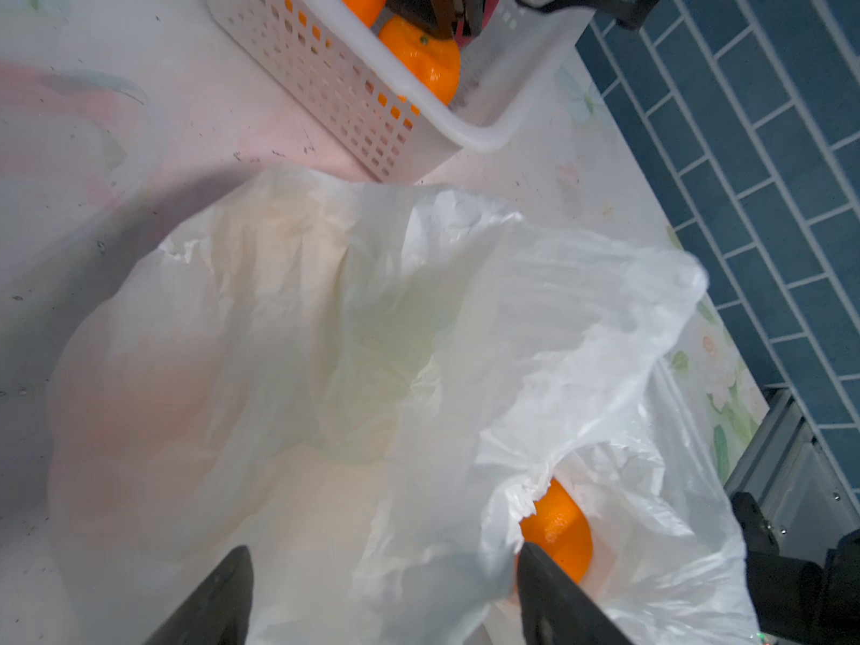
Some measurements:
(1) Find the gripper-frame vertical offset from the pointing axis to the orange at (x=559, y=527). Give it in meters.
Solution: Move the gripper 0.10 meters down.
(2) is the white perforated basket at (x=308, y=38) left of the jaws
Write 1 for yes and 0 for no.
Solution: 1
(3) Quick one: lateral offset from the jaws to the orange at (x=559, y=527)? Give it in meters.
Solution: About 0.10 meters right.
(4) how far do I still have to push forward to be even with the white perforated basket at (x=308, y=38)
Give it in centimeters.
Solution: 22 centimeters or so.
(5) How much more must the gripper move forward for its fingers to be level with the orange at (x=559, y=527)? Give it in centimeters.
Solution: About 8 centimeters.
